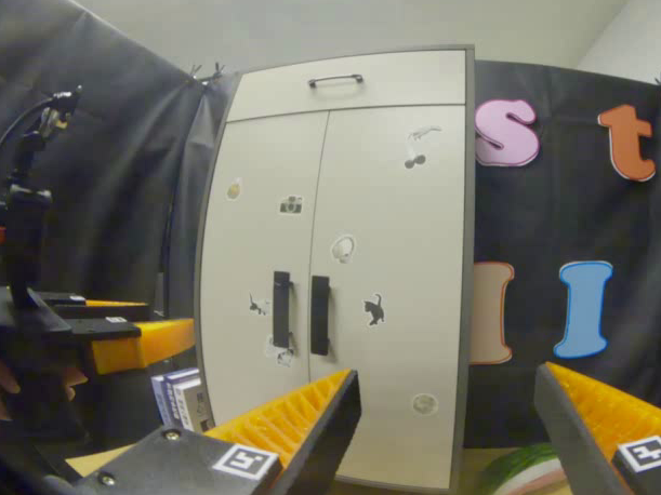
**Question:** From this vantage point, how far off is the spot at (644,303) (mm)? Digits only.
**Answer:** 648

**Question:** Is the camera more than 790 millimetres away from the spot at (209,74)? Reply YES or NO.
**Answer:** YES

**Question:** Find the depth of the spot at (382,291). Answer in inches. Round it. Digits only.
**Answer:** 22

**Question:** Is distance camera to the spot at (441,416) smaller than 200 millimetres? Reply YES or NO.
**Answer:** NO

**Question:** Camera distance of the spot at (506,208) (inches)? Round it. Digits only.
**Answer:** 32

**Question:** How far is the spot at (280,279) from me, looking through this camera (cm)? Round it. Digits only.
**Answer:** 60

